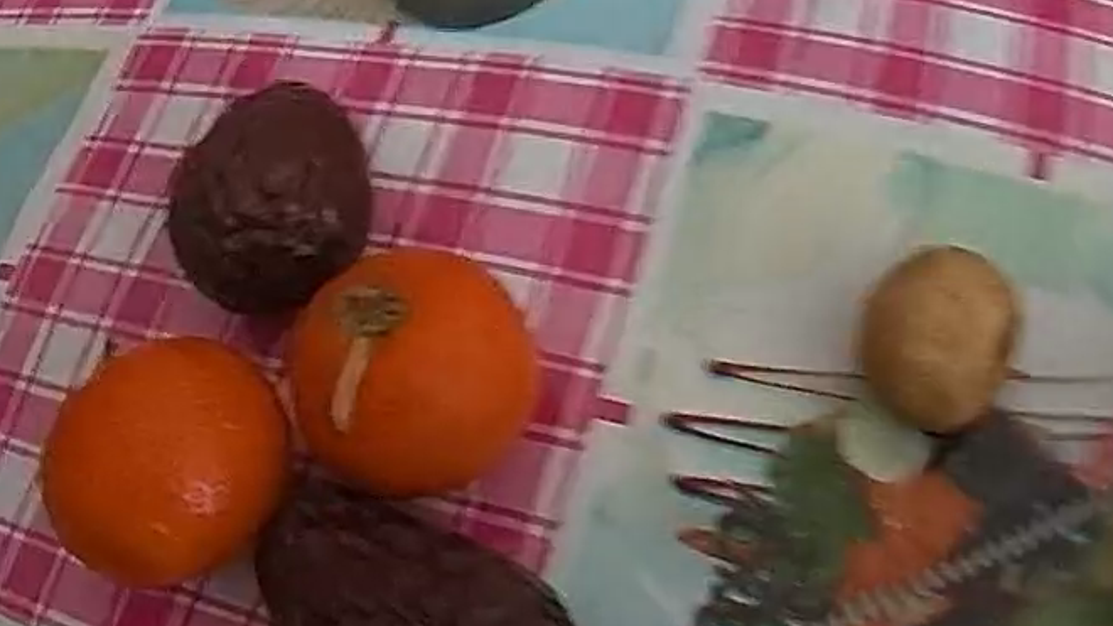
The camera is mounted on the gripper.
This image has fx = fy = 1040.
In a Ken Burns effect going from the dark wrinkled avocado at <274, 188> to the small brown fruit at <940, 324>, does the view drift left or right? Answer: right
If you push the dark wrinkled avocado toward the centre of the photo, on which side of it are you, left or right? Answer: left
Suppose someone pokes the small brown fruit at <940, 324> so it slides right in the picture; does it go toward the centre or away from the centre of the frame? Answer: away from the centre
